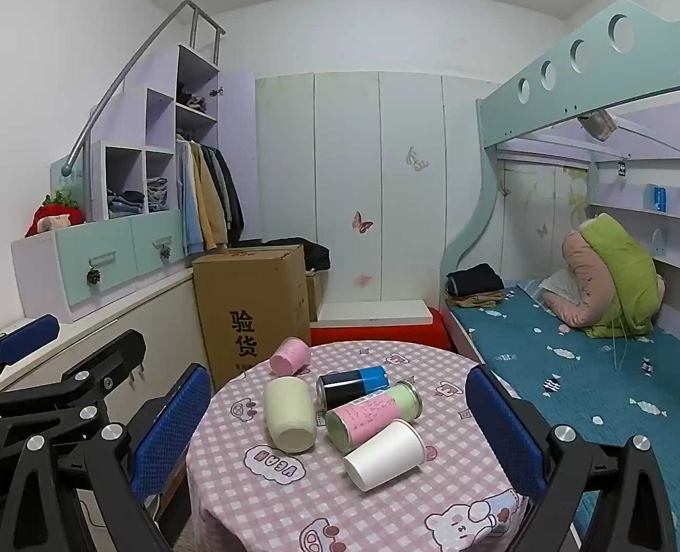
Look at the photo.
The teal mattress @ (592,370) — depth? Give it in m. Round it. 0.88
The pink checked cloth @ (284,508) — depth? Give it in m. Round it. 0.30
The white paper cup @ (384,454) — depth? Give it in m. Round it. 0.33
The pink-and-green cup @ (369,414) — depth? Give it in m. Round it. 0.40
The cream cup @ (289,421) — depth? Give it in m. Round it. 0.38
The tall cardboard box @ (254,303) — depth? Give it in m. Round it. 1.25
